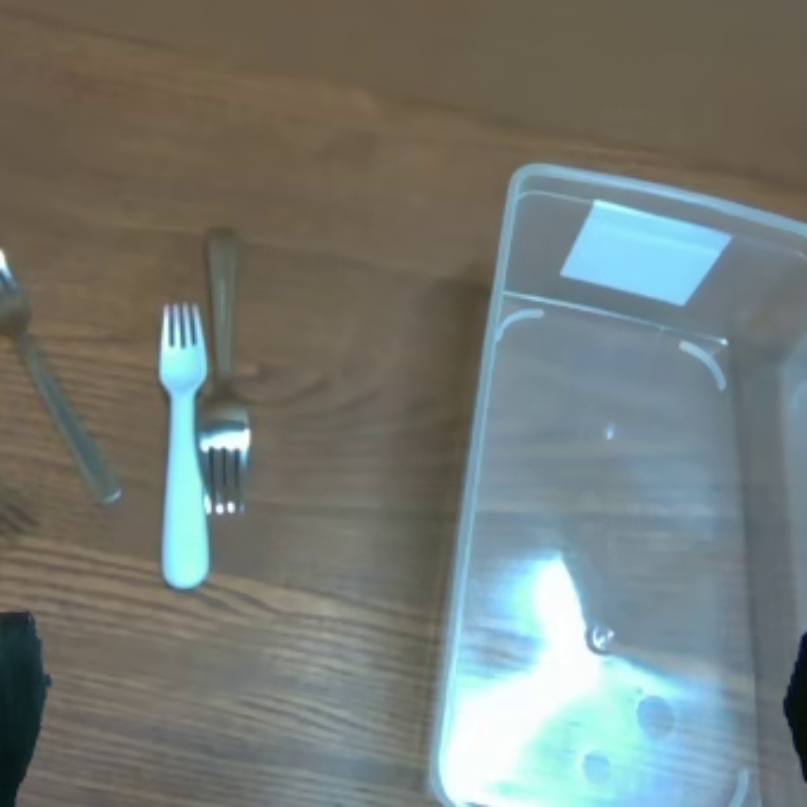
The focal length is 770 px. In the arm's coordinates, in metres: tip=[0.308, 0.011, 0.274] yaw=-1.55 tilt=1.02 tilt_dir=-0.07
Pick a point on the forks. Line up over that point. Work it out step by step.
Forks: pixel (183, 437)
Spot straight below the gripper: (312, 797)
Offset right in the picture ≈ -0.080 m
Offset up in the picture ≈ 0.164 m
Picture right, in the arm's axes = (cos(yaw), sin(yaw)) = (cos(-1.55), sin(-1.55)) = (0.021, -1.000)
Picture up, in the arm's axes = (-sin(yaw), cos(yaw)) = (1.000, 0.021)
Move = offset right × picture right + offset up × picture up = -0.080 × (0.021, -1.000) + 0.164 × (1.000, 0.021) = (0.162, 0.083) m
Target = tip + move = (0.308, 0.011) + (0.162, 0.083) = (0.470, 0.094) m
Length of the move = √(0.162² + 0.083²) = 0.182 m
Lined up before the move (within 0.02 m)? 0.182 ≥ 0.02, so no
